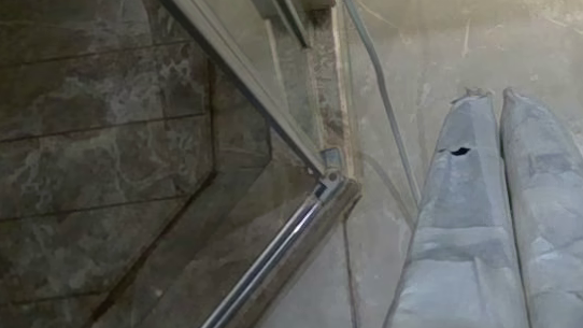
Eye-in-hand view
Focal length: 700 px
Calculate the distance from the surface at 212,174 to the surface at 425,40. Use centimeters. 22.6 centimeters
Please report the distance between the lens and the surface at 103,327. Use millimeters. 588 millimeters
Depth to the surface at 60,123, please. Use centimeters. 64.7 centimeters
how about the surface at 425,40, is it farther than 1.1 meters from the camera no
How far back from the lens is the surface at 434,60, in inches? 25.0 inches
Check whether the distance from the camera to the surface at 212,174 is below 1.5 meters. yes
